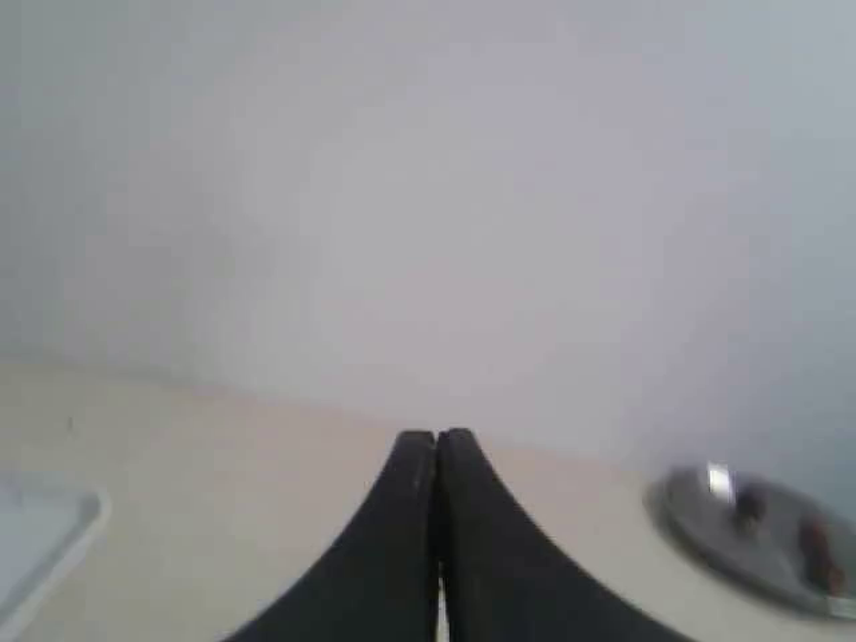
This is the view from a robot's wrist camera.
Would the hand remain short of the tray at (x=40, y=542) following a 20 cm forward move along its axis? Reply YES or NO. YES.
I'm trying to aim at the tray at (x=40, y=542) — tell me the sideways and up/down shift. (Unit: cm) left by 25.3; down by 23.3
